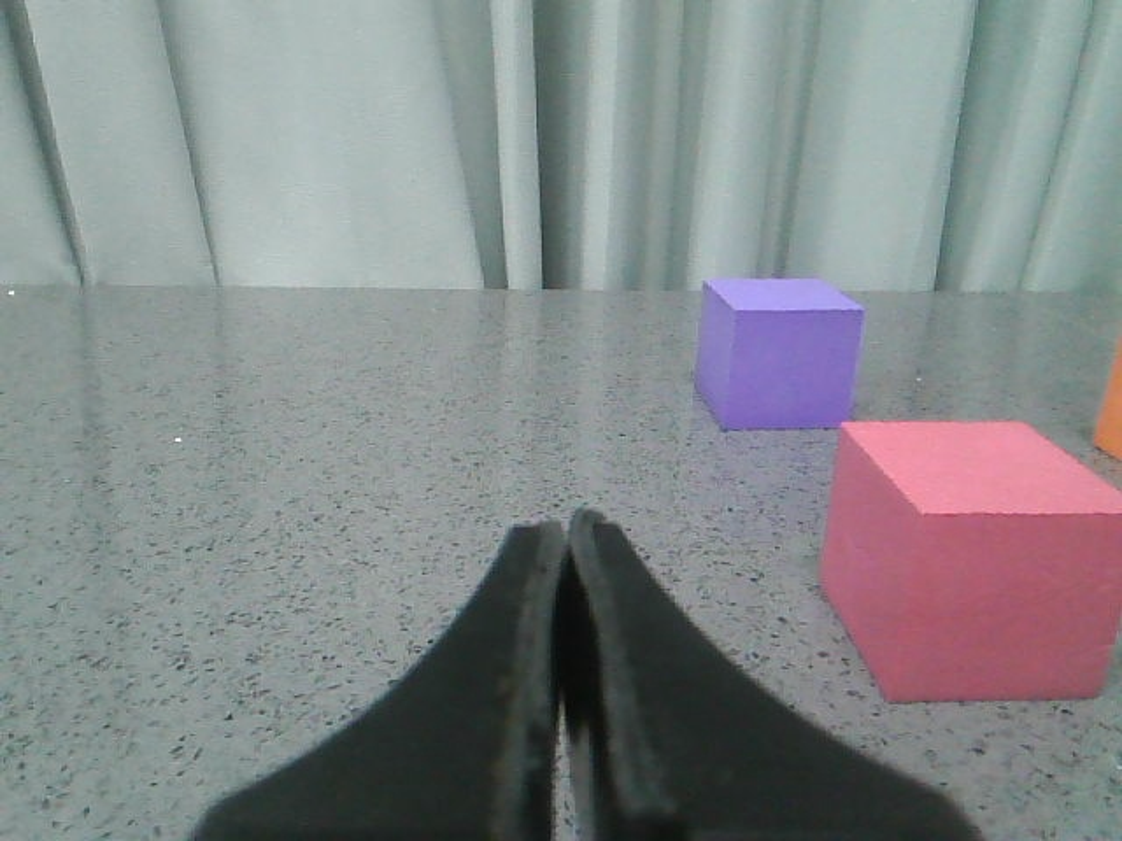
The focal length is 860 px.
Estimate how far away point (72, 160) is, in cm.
59.9
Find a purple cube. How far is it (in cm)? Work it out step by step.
Position in the image: (781, 340)
Edge pixels: (698, 353), (858, 353)
Size in pixels = 858 - 698 = 160 px
True size ≈ 7.9 cm
Distance from the camera = focal length · true size / size in pixels = 860 · 7.9 / 160 = 42.5 cm
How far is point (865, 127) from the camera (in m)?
0.640
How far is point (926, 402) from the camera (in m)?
0.448
